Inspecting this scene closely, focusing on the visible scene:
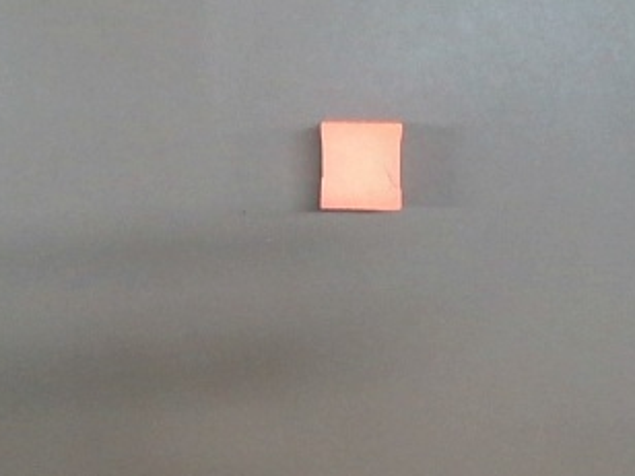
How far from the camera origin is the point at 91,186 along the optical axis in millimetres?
659

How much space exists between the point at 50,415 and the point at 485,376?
0.378 metres

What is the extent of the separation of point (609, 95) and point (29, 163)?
465mm

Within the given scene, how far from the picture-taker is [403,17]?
61.3 cm

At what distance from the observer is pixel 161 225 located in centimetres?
65.9

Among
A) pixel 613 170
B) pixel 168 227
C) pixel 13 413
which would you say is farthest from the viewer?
pixel 13 413

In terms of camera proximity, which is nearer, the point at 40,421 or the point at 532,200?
the point at 532,200

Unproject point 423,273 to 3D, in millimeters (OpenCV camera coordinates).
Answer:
(86, 29, 648)

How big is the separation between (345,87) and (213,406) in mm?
291

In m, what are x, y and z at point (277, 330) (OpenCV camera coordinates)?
(-0.034, 0.078, 0.667)

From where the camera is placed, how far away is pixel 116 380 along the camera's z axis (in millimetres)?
688

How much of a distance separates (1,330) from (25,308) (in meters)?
0.032

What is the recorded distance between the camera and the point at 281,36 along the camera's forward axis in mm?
624

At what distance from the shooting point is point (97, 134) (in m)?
0.651

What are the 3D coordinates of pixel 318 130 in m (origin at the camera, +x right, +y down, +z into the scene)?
(0.001, -0.084, 0.635)

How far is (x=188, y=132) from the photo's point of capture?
25.35 inches

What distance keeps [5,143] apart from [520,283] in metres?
0.435

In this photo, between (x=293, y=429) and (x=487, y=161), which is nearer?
(x=487, y=161)

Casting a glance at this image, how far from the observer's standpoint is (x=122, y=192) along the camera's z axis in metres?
0.657

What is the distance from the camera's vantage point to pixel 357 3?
0.615 m

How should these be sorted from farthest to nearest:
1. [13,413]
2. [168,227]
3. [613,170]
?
[13,413] → [168,227] → [613,170]

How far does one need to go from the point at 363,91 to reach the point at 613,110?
19.3cm

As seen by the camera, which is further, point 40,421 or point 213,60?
point 40,421
